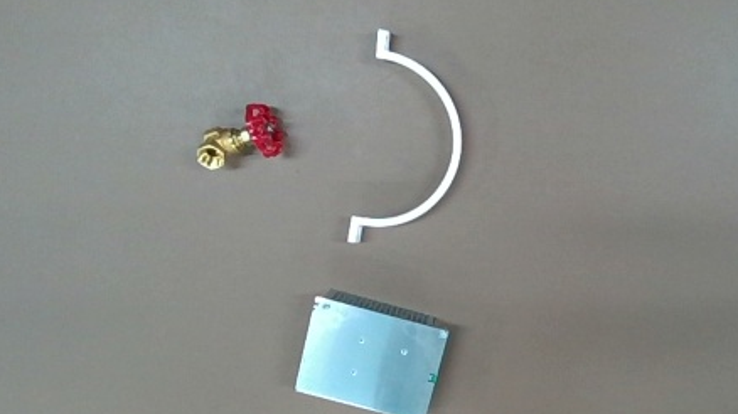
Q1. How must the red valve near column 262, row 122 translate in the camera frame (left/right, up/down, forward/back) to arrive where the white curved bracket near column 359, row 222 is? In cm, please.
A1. 8.4 cm right, 8.9 cm down and 2.9 cm forward

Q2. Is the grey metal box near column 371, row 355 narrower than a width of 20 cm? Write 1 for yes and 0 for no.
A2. 1

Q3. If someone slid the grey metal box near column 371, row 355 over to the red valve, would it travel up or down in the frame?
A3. up

